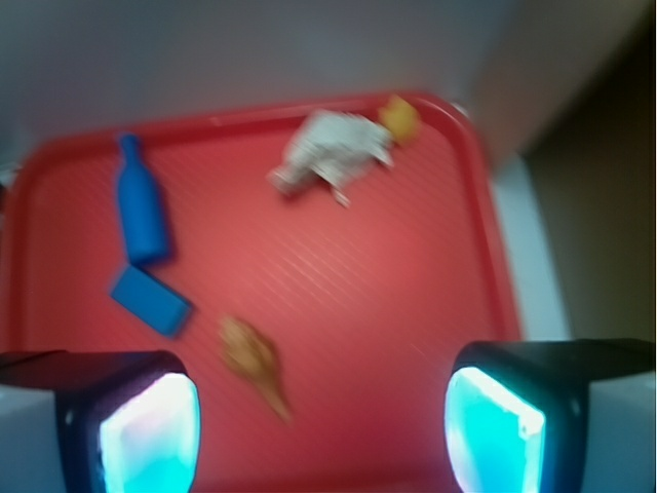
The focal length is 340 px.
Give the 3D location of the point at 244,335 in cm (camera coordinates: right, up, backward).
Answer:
(-4.9, -6.2, -24.8)

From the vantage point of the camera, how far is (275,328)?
263 millimetres

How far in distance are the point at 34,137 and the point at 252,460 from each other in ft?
1.118

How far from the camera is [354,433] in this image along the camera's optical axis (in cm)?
24.6

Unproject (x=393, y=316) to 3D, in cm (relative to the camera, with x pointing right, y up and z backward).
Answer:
(6.3, -5.1, -26.2)

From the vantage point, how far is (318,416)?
0.250m

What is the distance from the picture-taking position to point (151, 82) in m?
0.257

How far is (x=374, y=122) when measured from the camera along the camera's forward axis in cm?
28.9

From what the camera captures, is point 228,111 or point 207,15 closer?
point 207,15

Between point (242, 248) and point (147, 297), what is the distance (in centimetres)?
8.2

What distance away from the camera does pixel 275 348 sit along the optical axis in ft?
0.853

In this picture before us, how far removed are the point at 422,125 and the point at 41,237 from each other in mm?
351

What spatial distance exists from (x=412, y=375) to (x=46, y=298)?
0.308 metres

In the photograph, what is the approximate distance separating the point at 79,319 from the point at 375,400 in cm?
24.7

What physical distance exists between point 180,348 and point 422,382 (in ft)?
0.618

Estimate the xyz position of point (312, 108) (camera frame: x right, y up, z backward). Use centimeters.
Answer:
(0.0, 12.3, -28.8)

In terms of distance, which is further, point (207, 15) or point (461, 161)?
point (461, 161)

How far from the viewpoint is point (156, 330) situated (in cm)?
25.2

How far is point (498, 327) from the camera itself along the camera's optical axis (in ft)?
0.834

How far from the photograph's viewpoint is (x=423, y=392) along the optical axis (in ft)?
0.821
